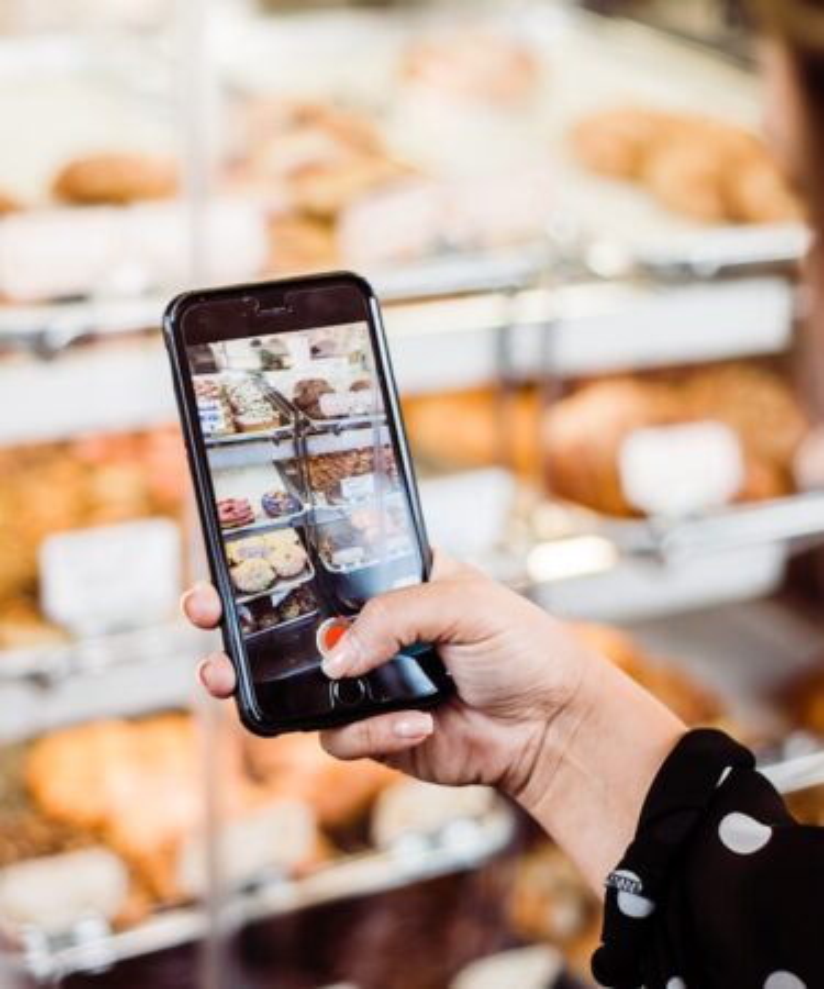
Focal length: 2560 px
The dark phone case @ (396,673) less wide than 8.6 cm? Answer in JSON. -> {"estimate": true}
The smartphone @ (299,489) less wide than 20 cm? Answer in JSON. -> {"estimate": true}
Tell me how far into the scene the smartphone @ (299,489) sits, measured from the camera. (in centimetres) Answer in JSON. -> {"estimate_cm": 78.4}
What's the end-to-end length of the smartphone @ (299,489) in centimetres? Answer in JSON. -> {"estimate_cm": 13.6}
How big is the dark phone case @ (396,673) along its longest side in centimetres? Answer in JSON. -> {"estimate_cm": 13.8}
